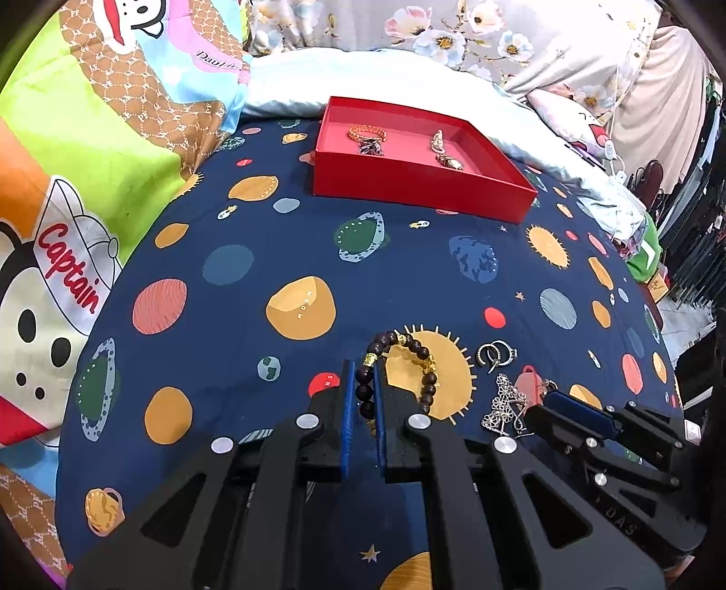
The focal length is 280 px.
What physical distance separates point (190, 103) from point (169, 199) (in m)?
0.193

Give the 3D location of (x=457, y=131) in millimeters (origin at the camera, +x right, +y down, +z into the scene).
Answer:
(165, -286, 409)

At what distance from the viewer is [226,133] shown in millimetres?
337

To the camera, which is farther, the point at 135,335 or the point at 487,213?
the point at 487,213

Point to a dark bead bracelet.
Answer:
(411, 352)

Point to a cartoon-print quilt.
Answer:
(91, 159)

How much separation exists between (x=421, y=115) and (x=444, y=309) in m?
0.366

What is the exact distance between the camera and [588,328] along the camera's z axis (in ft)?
0.700

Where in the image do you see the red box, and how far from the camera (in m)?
(422, 191), 0.256 m

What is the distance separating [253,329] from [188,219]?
141mm

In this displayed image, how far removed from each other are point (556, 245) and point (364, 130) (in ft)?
1.059

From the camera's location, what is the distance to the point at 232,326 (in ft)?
0.535

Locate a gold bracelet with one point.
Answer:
[368,134]

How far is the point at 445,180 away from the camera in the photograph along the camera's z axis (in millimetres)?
245

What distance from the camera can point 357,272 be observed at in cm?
20.6

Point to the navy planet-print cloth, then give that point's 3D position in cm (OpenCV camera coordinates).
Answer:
(300, 254), at (-4.8, -3.1, 20.7)

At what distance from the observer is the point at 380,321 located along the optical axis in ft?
0.602

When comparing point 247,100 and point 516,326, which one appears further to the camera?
point 247,100

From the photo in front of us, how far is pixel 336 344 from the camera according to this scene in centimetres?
16.9

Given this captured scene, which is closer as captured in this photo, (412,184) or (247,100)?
(412,184)

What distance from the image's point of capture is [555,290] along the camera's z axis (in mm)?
236

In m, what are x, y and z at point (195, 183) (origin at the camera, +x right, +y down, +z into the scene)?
(-0.189, -0.126, 0.256)
